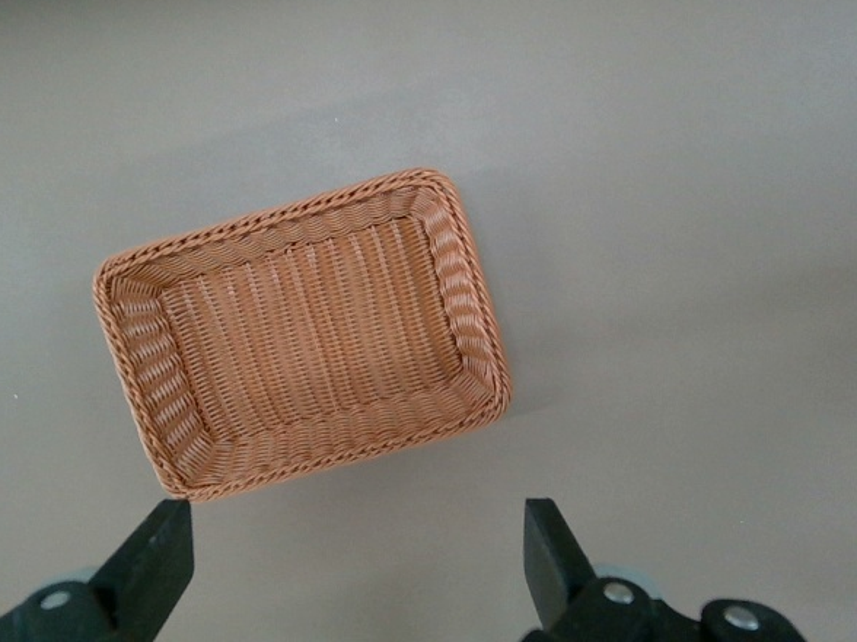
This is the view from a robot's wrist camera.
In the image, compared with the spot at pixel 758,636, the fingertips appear higher.
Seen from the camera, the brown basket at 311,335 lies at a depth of 0.566 m.
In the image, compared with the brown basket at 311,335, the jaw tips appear lower.
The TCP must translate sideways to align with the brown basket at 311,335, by 0.074 m to the left.
